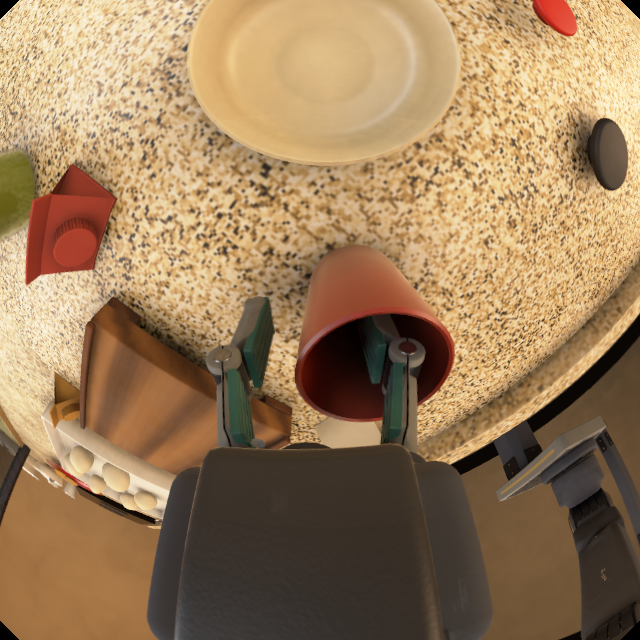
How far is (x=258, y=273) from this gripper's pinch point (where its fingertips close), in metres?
0.05

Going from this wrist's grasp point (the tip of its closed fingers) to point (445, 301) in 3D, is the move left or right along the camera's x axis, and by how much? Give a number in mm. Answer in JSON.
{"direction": "right", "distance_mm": 89}

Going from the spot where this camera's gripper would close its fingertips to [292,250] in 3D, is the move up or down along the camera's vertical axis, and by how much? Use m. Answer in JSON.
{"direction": "up", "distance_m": 0.043}

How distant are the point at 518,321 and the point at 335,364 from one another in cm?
16.6

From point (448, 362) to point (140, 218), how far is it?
0.18 m

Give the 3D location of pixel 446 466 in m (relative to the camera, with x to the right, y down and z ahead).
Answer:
(0.029, 0.034, 0.049)

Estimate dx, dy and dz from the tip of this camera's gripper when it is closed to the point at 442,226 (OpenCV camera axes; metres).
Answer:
(0.075, -0.059, 0.001)

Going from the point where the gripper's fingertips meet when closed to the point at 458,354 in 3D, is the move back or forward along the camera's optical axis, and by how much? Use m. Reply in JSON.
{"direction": "forward", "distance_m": 0.061}

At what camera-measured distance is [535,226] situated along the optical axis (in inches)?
5.22

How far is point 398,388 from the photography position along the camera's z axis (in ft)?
0.28

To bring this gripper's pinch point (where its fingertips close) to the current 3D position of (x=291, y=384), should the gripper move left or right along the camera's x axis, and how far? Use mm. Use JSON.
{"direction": "left", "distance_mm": 21}

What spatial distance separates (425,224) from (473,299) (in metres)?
0.07

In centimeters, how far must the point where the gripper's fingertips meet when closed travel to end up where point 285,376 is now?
8.4

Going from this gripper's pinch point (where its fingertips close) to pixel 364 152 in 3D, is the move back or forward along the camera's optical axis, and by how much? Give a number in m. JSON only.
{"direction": "back", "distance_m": 0.048}

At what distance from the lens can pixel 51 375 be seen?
0.22 meters

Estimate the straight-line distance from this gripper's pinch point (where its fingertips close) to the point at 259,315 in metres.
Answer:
0.03

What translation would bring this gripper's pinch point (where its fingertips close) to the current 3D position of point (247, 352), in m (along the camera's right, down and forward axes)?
(-0.027, 0.010, -0.031)

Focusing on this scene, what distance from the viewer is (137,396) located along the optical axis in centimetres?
17.6

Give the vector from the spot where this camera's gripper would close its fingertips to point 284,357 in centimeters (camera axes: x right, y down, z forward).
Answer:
(-2.4, 2.4, 5.7)

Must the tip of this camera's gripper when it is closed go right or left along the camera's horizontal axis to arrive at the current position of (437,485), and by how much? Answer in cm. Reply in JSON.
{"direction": "right", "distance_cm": 2.8}
